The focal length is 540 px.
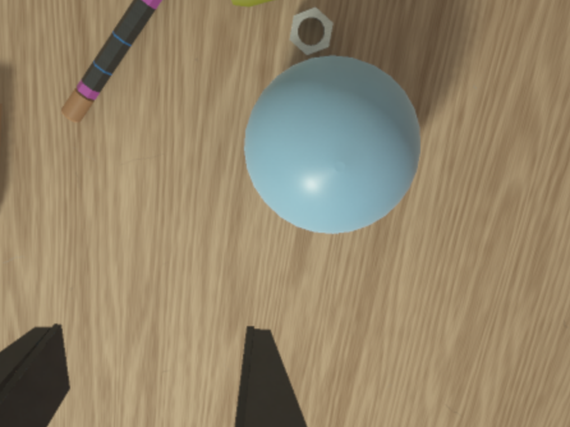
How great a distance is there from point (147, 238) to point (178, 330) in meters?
0.051

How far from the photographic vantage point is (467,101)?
0.237 m

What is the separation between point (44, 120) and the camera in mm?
240

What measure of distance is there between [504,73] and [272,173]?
0.117 metres

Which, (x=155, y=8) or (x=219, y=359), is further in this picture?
(x=219, y=359)

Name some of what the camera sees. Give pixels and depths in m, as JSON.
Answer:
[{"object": "nut", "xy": [326, 31], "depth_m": 0.220}, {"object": "ball", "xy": [332, 145], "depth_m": 0.176}, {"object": "pencil", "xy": [116, 46], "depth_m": 0.222}]

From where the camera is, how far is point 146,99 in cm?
23.7

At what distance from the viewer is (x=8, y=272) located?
263 mm

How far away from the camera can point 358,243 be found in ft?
0.845

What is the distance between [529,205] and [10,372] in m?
0.228

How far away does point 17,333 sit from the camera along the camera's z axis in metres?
0.273

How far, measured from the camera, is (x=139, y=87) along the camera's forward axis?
0.771 feet

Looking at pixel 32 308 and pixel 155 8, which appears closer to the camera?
pixel 155 8

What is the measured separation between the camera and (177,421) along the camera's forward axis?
0.951 feet

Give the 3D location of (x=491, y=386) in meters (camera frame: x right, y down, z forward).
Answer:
(0.108, 0.090, 0.283)

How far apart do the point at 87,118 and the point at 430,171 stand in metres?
0.155

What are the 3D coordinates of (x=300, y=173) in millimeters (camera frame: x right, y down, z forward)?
(5, -13, 181)
